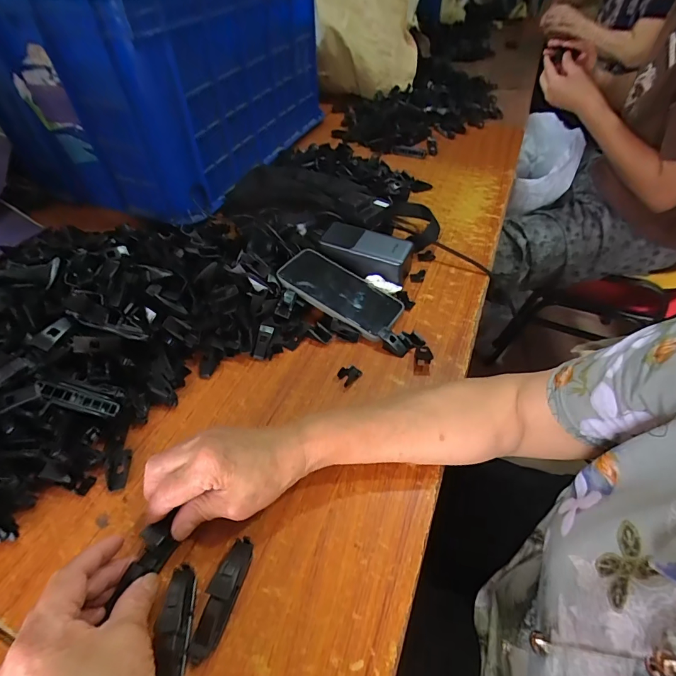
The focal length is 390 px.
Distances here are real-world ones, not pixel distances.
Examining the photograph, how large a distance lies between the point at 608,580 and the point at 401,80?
4.202 ft

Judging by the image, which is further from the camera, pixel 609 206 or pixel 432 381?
pixel 609 206

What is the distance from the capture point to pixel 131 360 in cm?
41.9

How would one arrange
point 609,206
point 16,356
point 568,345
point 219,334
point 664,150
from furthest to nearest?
point 568,345, point 609,206, point 664,150, point 219,334, point 16,356

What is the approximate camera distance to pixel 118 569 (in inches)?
11.62

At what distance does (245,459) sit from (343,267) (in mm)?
320

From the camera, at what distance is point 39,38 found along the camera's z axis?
1.667 ft

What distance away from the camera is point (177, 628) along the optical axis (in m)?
0.270

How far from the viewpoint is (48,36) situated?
0.502 metres

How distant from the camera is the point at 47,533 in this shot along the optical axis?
33.5 cm

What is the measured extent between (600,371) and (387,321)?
267 millimetres

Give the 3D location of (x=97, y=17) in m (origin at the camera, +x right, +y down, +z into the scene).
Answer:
(-0.281, -0.375, 0.457)

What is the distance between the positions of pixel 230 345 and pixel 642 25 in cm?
227.5

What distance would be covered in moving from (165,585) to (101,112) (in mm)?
610

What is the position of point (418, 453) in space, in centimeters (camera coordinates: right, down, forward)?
(7.2, 10.3, 34.9)

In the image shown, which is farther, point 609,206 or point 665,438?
point 609,206

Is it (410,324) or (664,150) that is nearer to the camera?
(410,324)

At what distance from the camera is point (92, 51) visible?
489 mm

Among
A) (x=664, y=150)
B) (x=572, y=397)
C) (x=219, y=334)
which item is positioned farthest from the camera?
(x=664, y=150)

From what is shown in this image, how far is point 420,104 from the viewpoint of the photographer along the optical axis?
1044 mm

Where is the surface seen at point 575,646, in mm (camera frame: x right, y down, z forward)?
(134, 174, 219)

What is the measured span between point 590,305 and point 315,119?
85.0 cm

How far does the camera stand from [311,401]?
42.7cm
